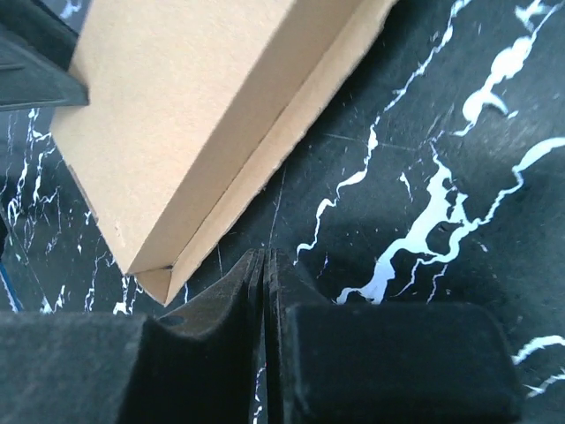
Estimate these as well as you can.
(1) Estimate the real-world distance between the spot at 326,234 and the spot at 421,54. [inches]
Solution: Estimated: 3.2 inches.
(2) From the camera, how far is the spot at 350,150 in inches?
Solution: Its depth is about 5.8 inches.
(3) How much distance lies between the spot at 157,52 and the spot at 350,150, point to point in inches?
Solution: Roughly 4.1 inches.
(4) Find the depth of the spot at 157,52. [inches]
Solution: I'd estimate 6.5 inches.
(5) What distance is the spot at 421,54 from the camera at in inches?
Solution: 5.1 inches.
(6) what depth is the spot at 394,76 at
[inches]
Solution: About 5.3 inches.
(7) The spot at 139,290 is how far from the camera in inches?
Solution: Maybe 9.8 inches.
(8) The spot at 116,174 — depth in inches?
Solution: Approximately 7.7 inches.
